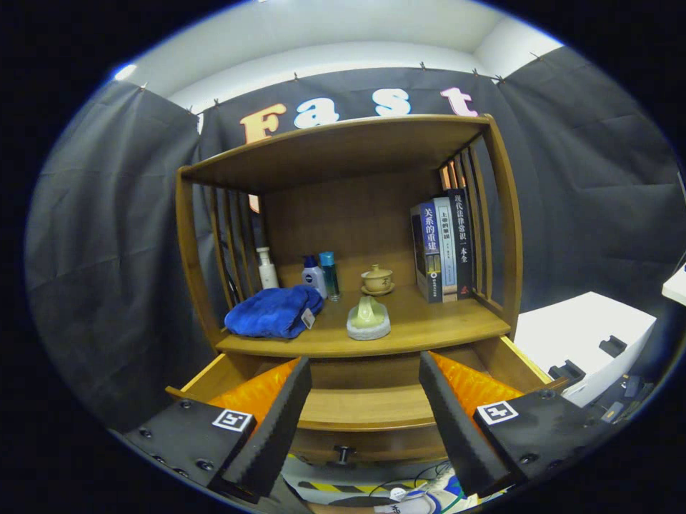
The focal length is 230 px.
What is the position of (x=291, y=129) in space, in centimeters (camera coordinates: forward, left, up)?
(107.0, 29.2, 79.1)

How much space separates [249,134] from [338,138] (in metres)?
1.093

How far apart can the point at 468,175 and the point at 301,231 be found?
507 millimetres

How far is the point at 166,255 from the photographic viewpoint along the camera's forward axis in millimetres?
909

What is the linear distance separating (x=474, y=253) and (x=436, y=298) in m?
0.143

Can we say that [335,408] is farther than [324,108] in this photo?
No

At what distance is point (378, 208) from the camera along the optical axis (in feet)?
2.200

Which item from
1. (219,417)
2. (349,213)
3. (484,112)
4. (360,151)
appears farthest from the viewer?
(484,112)

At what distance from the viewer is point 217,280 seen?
1.186 metres

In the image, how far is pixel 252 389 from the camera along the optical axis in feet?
0.316

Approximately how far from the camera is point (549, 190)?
2.707 feet

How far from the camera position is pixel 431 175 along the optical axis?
24.77 inches

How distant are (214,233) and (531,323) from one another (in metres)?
0.862

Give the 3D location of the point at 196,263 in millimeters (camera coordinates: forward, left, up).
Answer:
(392, 287, -10)

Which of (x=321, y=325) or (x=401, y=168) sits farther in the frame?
(x=401, y=168)

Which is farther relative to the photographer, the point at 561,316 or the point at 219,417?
the point at 561,316

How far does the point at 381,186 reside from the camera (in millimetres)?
660

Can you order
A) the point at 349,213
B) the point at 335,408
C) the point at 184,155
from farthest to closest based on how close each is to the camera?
1. the point at 184,155
2. the point at 349,213
3. the point at 335,408

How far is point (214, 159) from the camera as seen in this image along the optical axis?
1.167ft

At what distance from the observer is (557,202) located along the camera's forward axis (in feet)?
2.682

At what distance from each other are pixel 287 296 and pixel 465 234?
1.317ft

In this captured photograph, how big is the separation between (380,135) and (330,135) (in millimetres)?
89

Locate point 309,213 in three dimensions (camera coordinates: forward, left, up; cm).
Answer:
(70.6, 10.4, 15.5)
